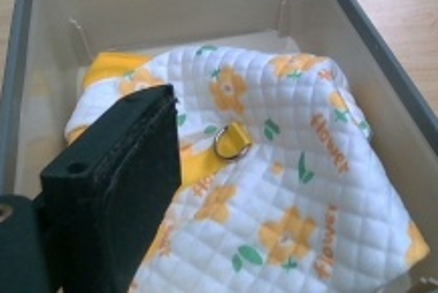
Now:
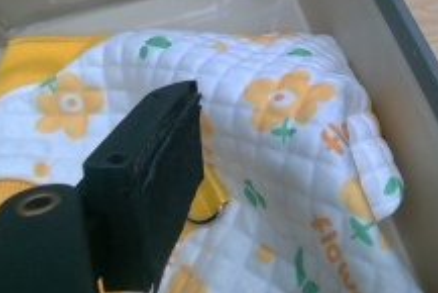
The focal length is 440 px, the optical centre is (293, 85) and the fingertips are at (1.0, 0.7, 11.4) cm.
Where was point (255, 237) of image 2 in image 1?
[270, 160]
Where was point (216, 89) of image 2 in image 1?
[250, 63]
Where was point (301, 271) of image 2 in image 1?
[302, 169]
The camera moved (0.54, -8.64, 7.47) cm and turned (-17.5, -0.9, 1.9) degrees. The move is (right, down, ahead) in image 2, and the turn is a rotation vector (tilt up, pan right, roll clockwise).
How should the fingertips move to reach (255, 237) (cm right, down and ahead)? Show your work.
Match in image 1: (270, 160)
Lens distortion: small
With the camera's turn undone = (270, 160) rotated by (17.5, 0.9, -1.9) degrees = (277, 25)
Disparity in y = 25 - 237 = -212 px
Pixels from centre = 25 - 85 = -60 px
Depth = (focal length · move down - pixels from centre · move ahead) / disparity = (440 · (-8.64) - (-60) · 7.47) / (-212) = (-3801.6 - (-448.2)) / (-212) = -3353.4 / (-212) = 15.8 cm
Right of the camera = (x - centre x) · depth / focal length = (255 - 293) · 15.8 / 440 = -1.4 cm
Down from the camera = (y - centre y) · depth / focal length = (237 - 85) · 15.8 / 440 = 5.5 cm
From the fingertips = (right, down, depth) - fingertips = (-1.4, 5.5, 15.8) - (1.0, 0.7, 11.4) = (-2.4, 4.8, 4.4) cm
If I closed now, would that point be between the fingertips? no
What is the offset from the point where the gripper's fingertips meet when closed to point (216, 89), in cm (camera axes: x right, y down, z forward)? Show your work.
Match in image 1: (250, 63)
Lens distortion: small
With the camera's turn undone = (250, 63) rotated by (17.5, 0.9, -1.9) degrees = (251, -77)
Disparity in y = -77 - 89 = -166 px
Pixels from centre = -77 - 85 = -162 px
Depth = (focal length · move down - pixels from centre · move ahead) / disparity = (440 · (-8.64) - (-162) · 7.47) / (-166) = (-3801.6 - (-1210.14)) / (-166) = -2591.46 / (-166) = 15.6 cm
Right of the camera = (x - centre x) · depth / focal length = (216 - 293) · 15.6 / 440 = -2.7 cm
Down from the camera = (y - centre y) · depth / focal length = (89 - 85) · 15.6 / 440 = 0.1 cm
From the fingertips = (right, down, depth) - fingertips = (-2.7, 0.1, 15.6) - (1.0, 0.7, 11.4) = (-3.7, -0.6, 4.2) cm
If I closed now, would that point be between the fingertips? no
